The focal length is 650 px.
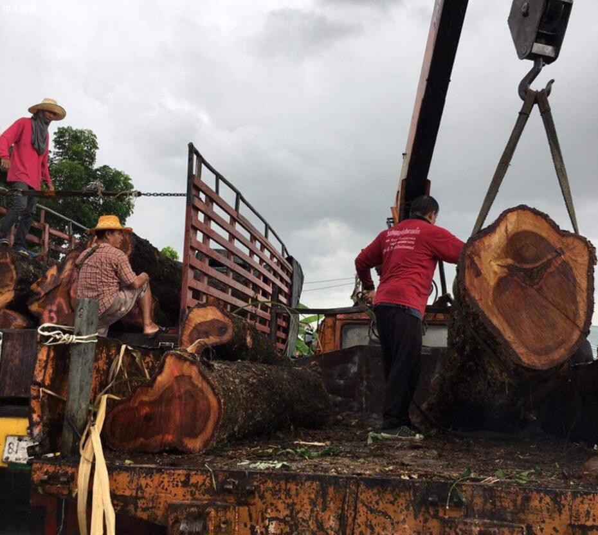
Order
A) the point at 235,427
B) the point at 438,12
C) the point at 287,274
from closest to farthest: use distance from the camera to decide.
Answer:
the point at 235,427 → the point at 438,12 → the point at 287,274

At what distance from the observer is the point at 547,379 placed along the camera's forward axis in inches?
132

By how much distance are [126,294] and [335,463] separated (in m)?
2.89

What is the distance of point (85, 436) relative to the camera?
2.52 m

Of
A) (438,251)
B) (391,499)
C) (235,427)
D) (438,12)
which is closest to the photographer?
(391,499)

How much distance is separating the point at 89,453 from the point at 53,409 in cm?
39

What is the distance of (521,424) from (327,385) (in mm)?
1519

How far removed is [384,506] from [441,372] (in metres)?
1.73

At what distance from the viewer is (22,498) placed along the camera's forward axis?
387 cm

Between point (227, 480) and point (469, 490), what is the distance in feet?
2.64

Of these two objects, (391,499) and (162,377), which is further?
(162,377)

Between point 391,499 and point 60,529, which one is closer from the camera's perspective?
point 391,499

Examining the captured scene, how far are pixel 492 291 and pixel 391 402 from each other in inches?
39.7

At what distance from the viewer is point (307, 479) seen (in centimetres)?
221

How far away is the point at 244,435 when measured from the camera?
335cm

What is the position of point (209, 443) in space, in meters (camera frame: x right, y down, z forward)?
(-0.38, 0.74, 2.77)

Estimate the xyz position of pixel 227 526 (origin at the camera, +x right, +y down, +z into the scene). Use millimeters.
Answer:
(-235, 860, 2168)

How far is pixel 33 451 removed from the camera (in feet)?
8.56

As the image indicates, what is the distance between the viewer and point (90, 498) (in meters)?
2.40

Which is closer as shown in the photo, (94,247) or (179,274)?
(94,247)

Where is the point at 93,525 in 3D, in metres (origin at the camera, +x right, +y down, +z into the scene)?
(-0.70, 0.88, 2.24)

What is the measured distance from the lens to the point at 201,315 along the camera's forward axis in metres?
4.02

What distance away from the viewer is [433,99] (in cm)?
502
